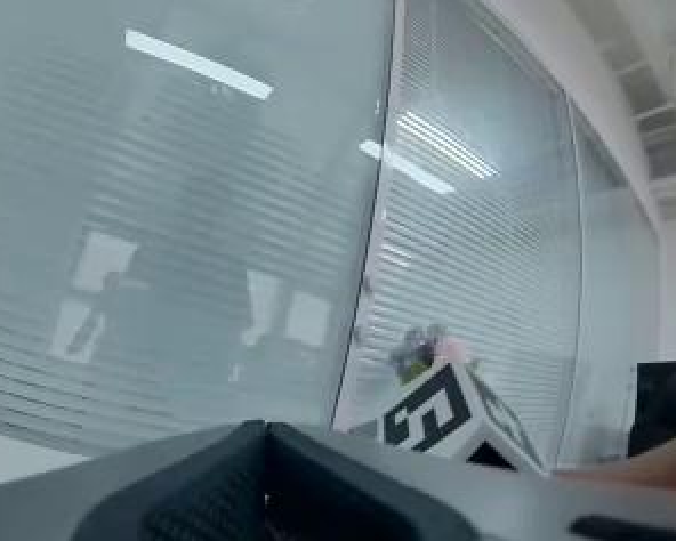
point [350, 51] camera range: 71.3 centimetres
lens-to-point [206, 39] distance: 52.4 centimetres
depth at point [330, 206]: 65.0 centimetres
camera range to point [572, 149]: 140.0 centimetres
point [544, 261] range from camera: 113.1 centimetres
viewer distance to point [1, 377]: 33.1 centimetres
